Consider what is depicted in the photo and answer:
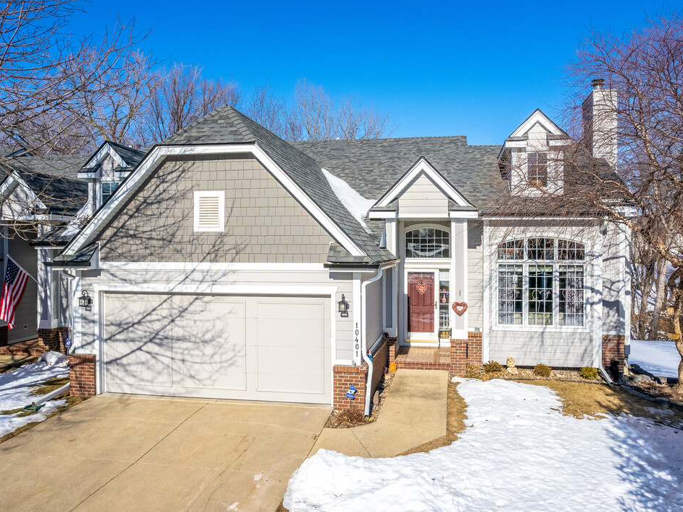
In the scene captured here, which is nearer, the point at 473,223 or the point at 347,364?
the point at 347,364

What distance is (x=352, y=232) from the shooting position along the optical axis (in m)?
9.42

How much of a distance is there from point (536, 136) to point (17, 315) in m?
16.2

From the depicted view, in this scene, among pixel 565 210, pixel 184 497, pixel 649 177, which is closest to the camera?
pixel 184 497

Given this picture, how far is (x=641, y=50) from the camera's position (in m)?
9.07

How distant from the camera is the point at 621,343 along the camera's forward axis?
11.4 m

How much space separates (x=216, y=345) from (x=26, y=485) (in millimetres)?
3850

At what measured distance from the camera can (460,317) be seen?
11.5m

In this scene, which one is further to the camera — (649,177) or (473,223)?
(473,223)

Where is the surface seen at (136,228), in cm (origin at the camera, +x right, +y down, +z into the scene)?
(-420, -56, 951)

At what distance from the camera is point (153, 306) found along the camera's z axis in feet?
31.6

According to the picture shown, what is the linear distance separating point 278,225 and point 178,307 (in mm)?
2753

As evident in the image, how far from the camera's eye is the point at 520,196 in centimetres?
1079

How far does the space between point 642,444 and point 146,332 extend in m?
9.19

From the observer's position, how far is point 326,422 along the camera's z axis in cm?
821

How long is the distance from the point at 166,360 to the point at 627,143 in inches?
405

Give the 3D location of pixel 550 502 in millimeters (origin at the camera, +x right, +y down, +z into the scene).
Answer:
(2522, 2979, 5621)

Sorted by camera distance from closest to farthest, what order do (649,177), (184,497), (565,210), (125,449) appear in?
(184,497), (125,449), (649,177), (565,210)

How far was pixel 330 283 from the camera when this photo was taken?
8.89 metres

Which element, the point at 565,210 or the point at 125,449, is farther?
the point at 565,210

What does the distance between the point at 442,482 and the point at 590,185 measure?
23.1 ft

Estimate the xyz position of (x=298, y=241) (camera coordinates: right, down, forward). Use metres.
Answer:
(-0.84, -0.29, 9.01)

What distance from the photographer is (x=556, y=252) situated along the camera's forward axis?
11.7 metres
